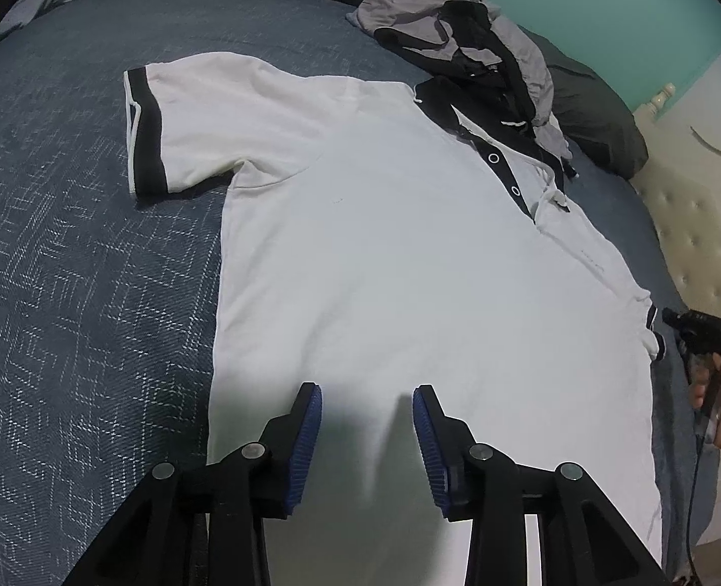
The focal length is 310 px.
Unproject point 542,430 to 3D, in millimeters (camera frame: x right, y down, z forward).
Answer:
(120, 90, 165)

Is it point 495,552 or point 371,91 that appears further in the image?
point 371,91

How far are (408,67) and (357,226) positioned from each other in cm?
41.7

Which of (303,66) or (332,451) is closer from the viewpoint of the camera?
(332,451)

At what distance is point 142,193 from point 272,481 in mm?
143

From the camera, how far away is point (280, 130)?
181mm

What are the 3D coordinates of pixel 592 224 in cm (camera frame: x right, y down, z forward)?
(39.6, -12.2, 41.5)

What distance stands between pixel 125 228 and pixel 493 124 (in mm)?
471

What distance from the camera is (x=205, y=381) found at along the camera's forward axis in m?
0.112

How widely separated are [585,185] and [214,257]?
730mm

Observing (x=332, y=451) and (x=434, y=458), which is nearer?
(x=434, y=458)

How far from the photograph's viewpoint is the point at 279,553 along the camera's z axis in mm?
87

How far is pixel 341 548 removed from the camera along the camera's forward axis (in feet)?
0.317

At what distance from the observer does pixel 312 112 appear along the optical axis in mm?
202

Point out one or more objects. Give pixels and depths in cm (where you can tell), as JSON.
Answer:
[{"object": "blue bedspread", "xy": [62, 268]}, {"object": "dark pillow", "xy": [597, 116], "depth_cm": 61.9}, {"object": "cream tufted headboard", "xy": [709, 217]}, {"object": "white polo shirt", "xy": [390, 268], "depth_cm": 17.2}]

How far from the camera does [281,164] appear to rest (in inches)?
6.50

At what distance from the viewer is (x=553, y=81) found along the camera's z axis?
55.8 centimetres

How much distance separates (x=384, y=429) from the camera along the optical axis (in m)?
0.130
